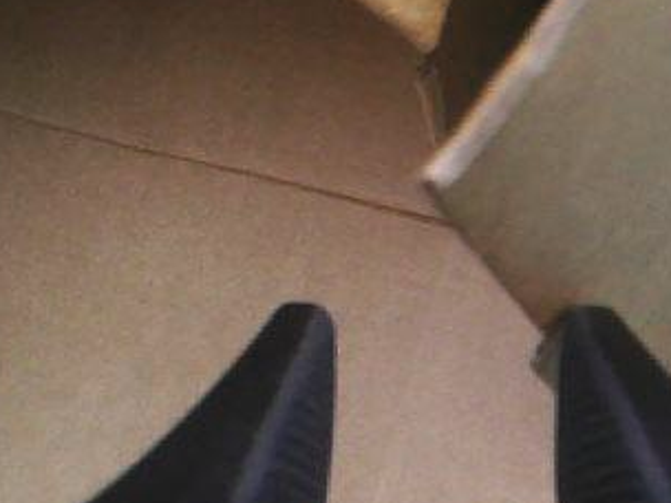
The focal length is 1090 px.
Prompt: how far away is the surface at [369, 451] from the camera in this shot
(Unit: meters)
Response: 0.265 meters

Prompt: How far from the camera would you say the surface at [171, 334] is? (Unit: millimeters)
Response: 290 millimeters

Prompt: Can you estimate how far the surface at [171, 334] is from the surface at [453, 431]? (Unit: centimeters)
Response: 7.9 centimeters

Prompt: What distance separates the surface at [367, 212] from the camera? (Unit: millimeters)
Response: 278 millimeters

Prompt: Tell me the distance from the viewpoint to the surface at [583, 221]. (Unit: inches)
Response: 4.4 inches

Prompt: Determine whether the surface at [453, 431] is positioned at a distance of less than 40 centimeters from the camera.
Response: yes

